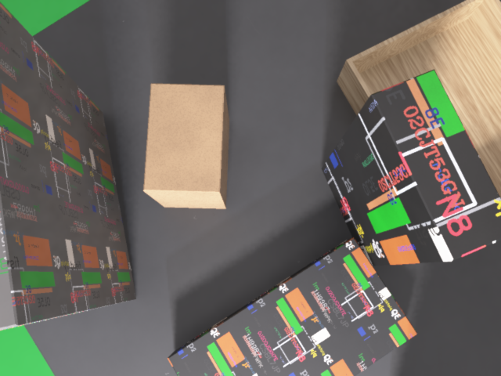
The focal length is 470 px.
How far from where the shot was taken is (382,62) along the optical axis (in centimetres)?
44.6

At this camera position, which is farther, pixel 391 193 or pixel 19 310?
pixel 391 193

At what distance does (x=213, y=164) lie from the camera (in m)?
0.344

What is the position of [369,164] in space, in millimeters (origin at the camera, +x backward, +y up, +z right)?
(-297, 15, 75)

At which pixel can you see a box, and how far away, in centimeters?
(412, 178), 24.3 centimeters

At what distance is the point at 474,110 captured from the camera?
43.7 centimetres

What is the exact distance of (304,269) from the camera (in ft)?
1.249

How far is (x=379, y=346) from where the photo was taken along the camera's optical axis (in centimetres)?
37.0

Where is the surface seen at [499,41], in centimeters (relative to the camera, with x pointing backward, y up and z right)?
(-42.9, 13.3, 22.7)

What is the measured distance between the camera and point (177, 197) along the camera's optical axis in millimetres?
364

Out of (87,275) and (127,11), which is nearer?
(87,275)

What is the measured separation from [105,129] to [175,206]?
99 millimetres

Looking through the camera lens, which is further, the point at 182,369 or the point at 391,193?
the point at 182,369

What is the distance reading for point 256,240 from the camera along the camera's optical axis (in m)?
0.419

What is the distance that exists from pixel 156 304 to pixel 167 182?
0.127 meters

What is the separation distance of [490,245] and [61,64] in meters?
0.429

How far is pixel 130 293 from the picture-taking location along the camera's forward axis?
1.293 ft

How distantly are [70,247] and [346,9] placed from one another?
0.340 meters
